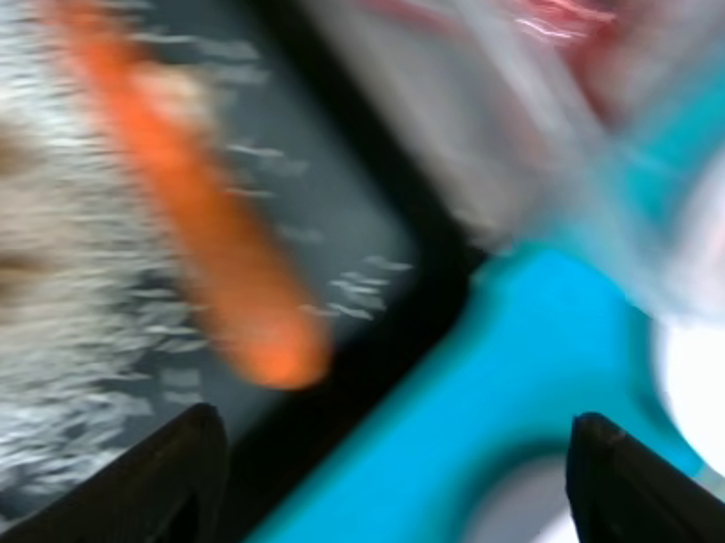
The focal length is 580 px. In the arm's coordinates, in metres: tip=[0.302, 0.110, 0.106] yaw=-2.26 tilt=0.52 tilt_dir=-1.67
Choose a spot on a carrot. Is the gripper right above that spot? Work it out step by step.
Carrot: at (184, 237)
Spot straight below the gripper: (253, 277)
Offset right in the image: about -0.021 m
Offset up in the image: about 0.015 m
Image right, in the arm's axes = (cos(yaw), sin(yaw)) = (cos(-2.26), sin(-2.26)) = (-0.636, -0.772)
Image up, in the arm's axes = (-sin(yaw), cos(yaw)) = (0.772, -0.636)
Move = offset right * image right + offset up * image up = -0.021 * (-0.636, -0.772) + 0.015 * (0.772, -0.636) = (0.025, 0.007) m
Target = tip + move = (0.302, 0.110) + (0.025, 0.007) = (0.327, 0.117) m
Length of the move = sqrt(0.025^2 + 0.007^2) = 0.026 m
Lined up (within 0.02 m)? 0.026 >= 0.02, so no
